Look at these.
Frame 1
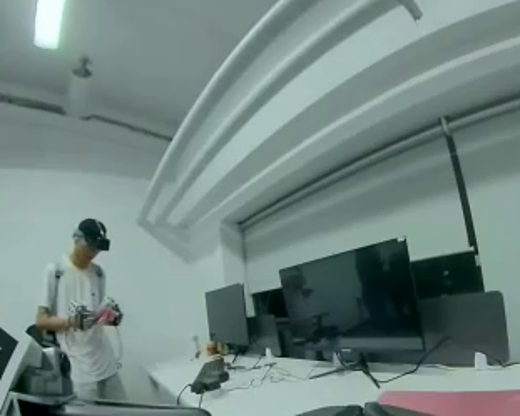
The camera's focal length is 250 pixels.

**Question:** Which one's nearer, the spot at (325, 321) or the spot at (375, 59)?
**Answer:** spot at (325, 321)

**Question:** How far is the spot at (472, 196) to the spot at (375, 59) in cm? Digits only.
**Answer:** 75.7

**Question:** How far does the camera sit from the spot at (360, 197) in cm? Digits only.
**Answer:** 138.0

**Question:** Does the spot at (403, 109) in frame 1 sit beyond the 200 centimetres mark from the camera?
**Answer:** No.

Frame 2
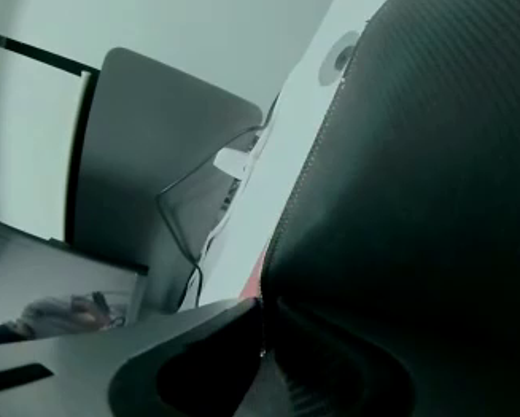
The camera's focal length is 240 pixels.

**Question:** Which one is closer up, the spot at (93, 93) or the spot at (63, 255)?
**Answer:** spot at (63, 255)

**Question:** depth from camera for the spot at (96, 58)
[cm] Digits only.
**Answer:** 46.5

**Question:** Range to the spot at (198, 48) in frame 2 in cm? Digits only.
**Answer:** 49.3

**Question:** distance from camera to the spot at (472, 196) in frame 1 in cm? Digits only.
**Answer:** 84.7

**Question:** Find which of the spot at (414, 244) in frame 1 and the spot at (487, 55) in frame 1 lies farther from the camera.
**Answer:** spot at (414, 244) in frame 1

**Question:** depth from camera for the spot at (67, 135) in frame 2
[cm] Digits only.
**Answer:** 56.1

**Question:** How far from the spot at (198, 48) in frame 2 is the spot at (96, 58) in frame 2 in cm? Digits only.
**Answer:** 26.5

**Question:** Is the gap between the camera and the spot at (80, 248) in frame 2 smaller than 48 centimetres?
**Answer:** Yes.

